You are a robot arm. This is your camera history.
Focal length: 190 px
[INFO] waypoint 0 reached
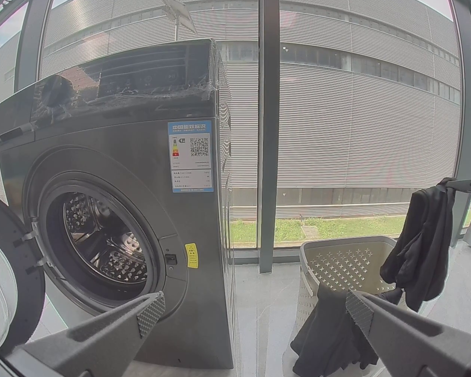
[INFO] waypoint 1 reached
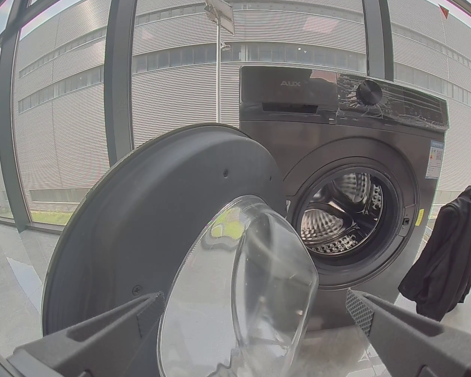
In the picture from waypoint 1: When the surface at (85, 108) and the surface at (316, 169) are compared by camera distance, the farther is the surface at (85, 108).
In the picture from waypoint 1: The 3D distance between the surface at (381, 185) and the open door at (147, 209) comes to 579 mm.
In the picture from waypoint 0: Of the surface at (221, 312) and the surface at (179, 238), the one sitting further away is the surface at (221, 312).
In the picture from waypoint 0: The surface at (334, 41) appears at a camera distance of 743 mm.
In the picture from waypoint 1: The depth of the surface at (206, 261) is 173 mm.
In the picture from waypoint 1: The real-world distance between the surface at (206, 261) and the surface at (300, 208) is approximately 348 mm.
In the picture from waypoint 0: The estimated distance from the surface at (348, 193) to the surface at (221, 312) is 940 mm.
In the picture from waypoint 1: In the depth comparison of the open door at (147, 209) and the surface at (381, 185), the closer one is the open door at (147, 209).
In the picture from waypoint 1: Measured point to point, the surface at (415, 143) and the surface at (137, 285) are 629 mm apart.
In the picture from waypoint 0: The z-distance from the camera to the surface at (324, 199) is 1008 mm.
